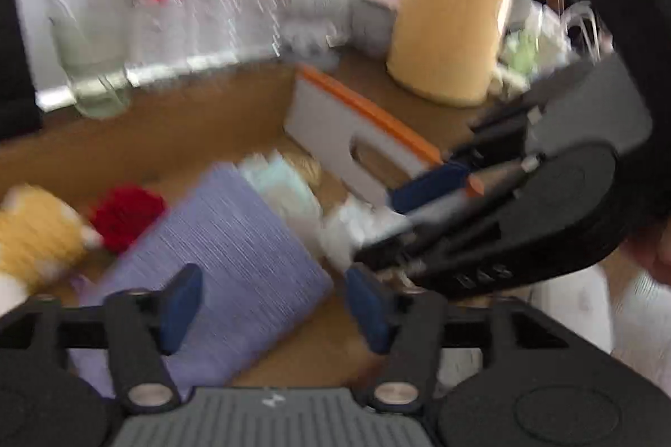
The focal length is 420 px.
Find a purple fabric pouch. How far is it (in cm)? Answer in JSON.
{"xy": [262, 280], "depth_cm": 22.3}
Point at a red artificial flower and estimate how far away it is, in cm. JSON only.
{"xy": [128, 209], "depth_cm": 26.0}
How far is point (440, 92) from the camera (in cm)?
48.0
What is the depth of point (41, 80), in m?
0.401
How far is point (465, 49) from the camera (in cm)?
44.6
